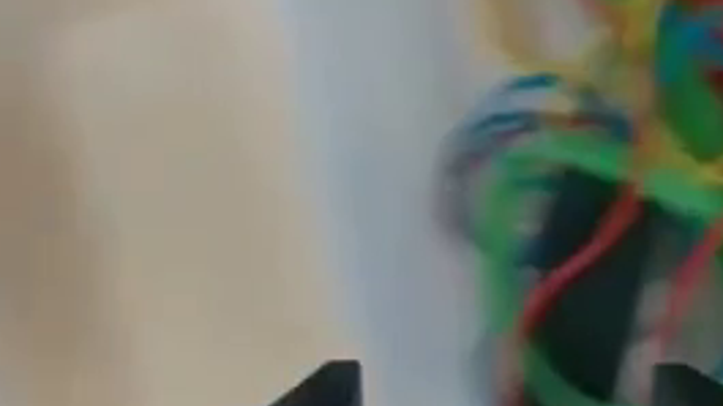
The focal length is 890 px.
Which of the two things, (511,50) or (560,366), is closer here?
(560,366)

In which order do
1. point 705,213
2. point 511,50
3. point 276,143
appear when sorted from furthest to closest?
point 276,143 → point 511,50 → point 705,213

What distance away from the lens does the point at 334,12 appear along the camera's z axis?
7.53 inches

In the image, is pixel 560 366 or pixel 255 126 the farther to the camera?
pixel 255 126

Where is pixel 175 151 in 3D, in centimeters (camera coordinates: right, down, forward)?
(-4.2, -1.2, 20.9)

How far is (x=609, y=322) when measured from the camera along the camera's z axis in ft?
0.486

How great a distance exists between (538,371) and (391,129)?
6.4 centimetres

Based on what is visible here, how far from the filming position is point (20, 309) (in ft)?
0.755

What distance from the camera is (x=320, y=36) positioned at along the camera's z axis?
193 mm

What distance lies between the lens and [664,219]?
143 mm

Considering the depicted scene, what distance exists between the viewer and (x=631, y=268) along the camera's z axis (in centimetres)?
14.5

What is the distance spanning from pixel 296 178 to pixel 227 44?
0.033m

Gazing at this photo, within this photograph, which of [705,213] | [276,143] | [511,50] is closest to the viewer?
[705,213]

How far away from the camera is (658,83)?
0.142 m

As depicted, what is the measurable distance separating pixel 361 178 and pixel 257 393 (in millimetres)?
59

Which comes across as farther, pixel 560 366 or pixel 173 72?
pixel 173 72

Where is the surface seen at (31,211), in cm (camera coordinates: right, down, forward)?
(-8.1, 0.2, 22.5)

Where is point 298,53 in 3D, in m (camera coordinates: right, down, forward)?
(-0.013, -0.032, 0.195)

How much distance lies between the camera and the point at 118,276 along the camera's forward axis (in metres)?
0.219

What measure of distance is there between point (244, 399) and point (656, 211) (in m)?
0.113

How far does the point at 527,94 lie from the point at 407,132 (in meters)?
0.027

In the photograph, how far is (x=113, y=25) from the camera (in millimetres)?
210

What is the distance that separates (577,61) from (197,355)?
112 millimetres
